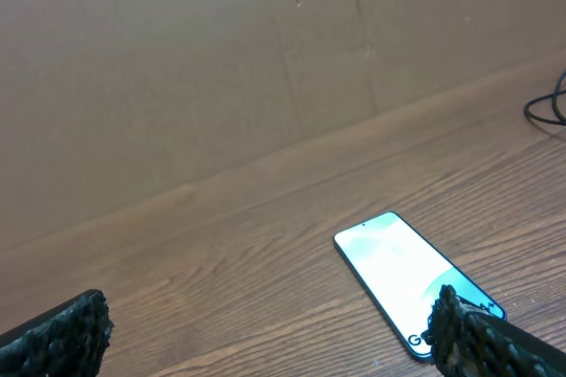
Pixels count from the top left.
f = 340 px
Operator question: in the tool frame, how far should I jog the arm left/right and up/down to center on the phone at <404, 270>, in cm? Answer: 11.4 cm to the right, 12.5 cm down.
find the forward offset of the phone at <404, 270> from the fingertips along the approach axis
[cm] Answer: 16.8 cm.
